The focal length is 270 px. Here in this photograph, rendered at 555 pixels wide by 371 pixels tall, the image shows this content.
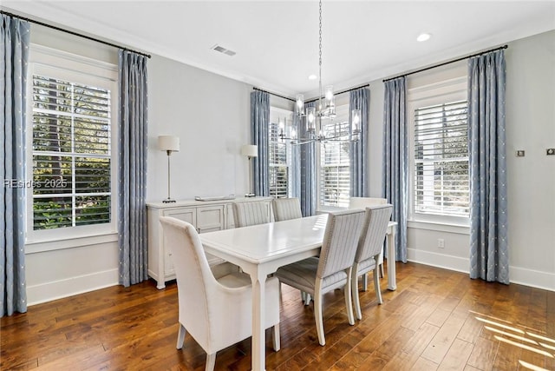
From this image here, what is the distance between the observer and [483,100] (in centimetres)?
342

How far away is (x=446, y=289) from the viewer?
3141 mm

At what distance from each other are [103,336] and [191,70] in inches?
132

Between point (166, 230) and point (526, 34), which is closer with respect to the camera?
point (166, 230)

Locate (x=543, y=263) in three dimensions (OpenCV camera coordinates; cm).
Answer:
(305, 89, 315)

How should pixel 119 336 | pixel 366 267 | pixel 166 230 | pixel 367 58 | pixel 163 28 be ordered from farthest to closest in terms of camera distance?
1. pixel 367 58
2. pixel 163 28
3. pixel 366 267
4. pixel 119 336
5. pixel 166 230

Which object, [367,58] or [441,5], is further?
[367,58]

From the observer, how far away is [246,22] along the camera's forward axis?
118 inches

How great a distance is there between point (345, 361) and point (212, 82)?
3.93 metres

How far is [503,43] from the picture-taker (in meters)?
3.35

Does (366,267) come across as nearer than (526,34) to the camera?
Yes

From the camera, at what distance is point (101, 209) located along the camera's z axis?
10.6 feet

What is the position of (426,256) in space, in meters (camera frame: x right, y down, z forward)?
(2.19, 1.05, 4.05)

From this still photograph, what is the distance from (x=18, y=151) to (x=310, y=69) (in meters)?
3.75

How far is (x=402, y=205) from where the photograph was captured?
4137 mm

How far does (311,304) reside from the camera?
277 centimetres

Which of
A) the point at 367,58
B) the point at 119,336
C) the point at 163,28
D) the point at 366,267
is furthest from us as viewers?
the point at 367,58

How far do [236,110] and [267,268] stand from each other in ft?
11.0

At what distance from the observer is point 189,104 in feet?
13.0

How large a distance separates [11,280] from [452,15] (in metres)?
5.02

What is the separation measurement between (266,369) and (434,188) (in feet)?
11.3

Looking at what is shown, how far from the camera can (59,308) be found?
2662mm

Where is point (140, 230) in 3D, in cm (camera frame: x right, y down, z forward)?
(-166, 55, 335)
